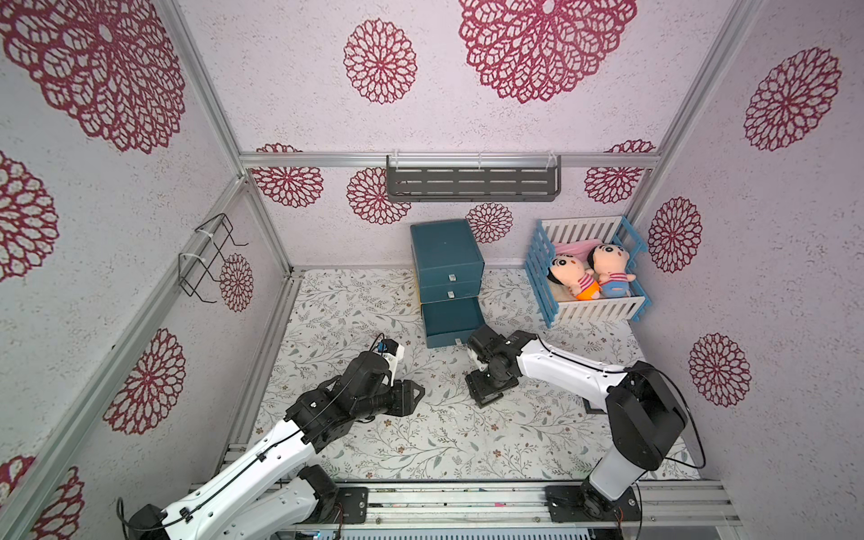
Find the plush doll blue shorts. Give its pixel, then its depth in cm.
(608, 261), 104.2 cm
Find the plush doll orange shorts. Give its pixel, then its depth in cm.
(582, 282), 104.3 cm
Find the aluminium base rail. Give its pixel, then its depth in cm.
(692, 503), 77.3 cm
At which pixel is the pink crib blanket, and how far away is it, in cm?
(582, 248), 114.8 cm
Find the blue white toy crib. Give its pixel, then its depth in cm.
(580, 269), 104.5 cm
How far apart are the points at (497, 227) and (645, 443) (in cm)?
84.8
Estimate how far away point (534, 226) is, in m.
1.126
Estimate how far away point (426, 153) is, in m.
0.948
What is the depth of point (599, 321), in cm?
108.5
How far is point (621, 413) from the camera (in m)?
0.460
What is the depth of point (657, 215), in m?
1.007
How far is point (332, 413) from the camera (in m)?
0.516
